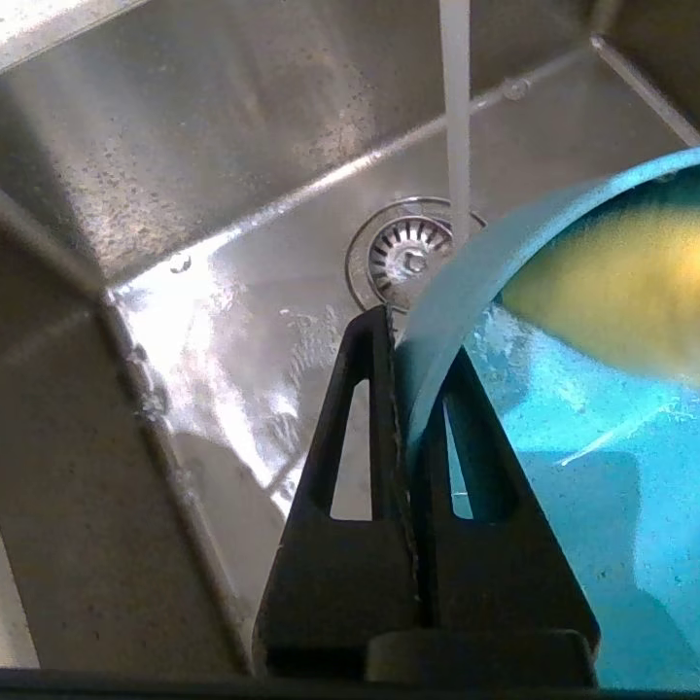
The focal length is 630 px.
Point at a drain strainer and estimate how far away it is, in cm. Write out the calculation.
Location: (403, 244)
Edge pixels: (358, 301), (440, 199)
Apparent size = √((440 − 358)² + (301 − 199)²) = 131 px
Physical size ≈ 10.8 cm
Distance = focal length × physical size ÷ apparent size = 630 × 10.8 ÷ 131 = 51.9 cm
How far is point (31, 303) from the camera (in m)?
0.382
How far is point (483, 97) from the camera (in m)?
0.526
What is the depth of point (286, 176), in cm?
49.8
